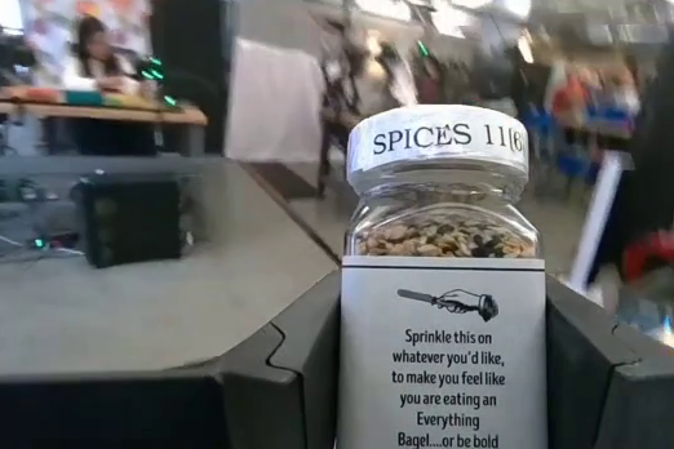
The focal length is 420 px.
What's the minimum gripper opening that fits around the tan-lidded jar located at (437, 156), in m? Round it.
~0.04 m.

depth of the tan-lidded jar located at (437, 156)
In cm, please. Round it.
~8 cm.

